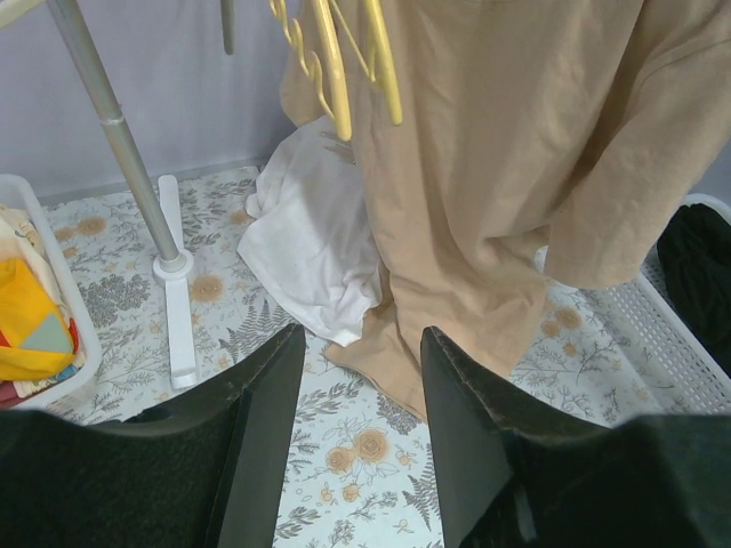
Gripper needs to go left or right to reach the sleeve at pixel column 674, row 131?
The answer is right.
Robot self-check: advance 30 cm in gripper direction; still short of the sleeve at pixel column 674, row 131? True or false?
false
